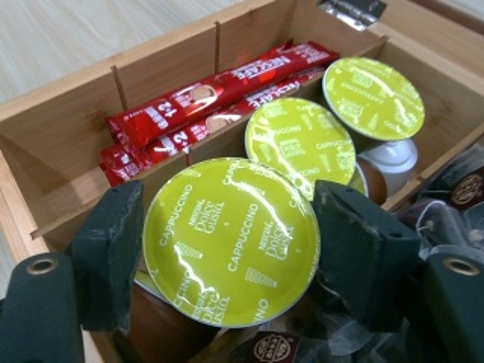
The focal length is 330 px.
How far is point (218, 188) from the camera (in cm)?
9.2
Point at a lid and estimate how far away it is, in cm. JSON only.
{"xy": [232, 236], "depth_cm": 8.7}
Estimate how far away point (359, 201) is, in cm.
8.3
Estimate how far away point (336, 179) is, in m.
0.147
